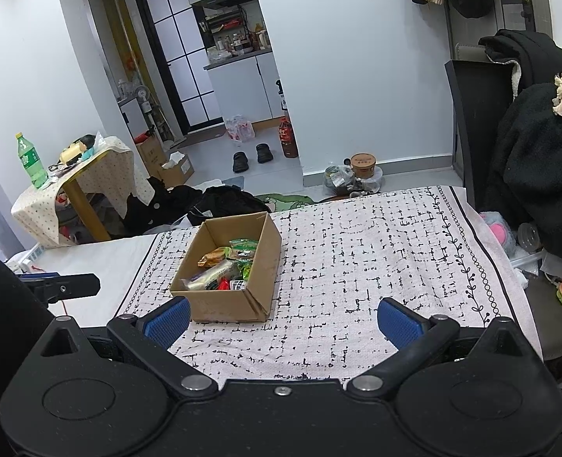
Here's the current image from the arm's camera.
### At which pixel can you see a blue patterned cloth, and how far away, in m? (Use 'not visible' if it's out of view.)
not visible

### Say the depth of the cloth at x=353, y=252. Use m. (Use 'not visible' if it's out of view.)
Approximately 0.56 m.

